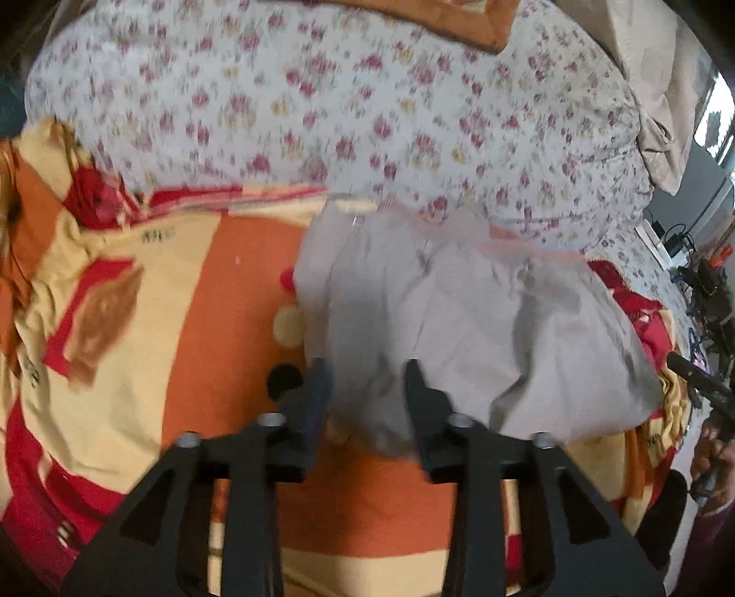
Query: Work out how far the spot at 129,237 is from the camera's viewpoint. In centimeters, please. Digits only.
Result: 25.0
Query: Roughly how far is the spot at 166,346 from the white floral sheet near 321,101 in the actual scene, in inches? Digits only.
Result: 13.3
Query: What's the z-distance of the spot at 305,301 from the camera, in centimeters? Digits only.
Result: 23.1
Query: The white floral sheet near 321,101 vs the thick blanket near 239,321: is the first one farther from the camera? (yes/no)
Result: Yes.
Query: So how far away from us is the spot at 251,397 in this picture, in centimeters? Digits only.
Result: 17.8
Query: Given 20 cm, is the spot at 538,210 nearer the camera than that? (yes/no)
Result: No.
